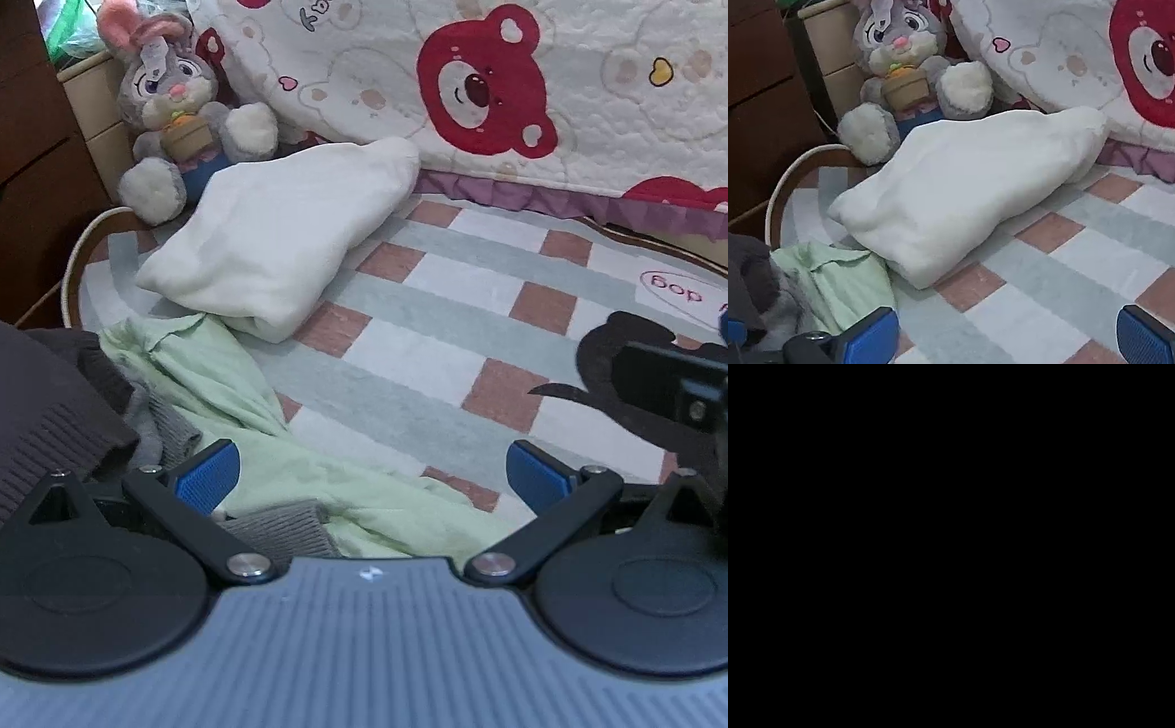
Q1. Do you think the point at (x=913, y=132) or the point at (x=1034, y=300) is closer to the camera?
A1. point at (x=1034, y=300)

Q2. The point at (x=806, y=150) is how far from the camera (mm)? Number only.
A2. 753

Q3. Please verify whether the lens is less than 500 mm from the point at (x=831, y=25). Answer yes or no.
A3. No.

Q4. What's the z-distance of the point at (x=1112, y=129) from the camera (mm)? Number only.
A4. 649

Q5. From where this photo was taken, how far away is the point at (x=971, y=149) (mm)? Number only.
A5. 626

